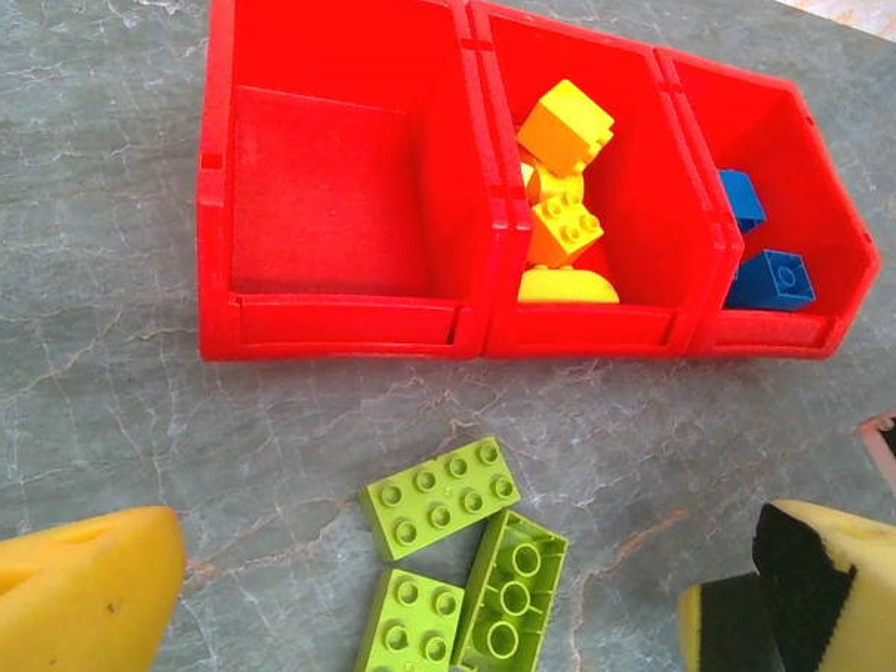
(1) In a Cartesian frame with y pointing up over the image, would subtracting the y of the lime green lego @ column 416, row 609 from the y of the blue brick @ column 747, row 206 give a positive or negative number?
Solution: positive
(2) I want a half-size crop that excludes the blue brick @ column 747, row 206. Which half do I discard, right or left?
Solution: right
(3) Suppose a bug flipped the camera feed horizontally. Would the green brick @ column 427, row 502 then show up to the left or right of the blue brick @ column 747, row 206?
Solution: right
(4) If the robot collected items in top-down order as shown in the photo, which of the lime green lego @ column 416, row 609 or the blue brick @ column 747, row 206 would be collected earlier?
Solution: the blue brick
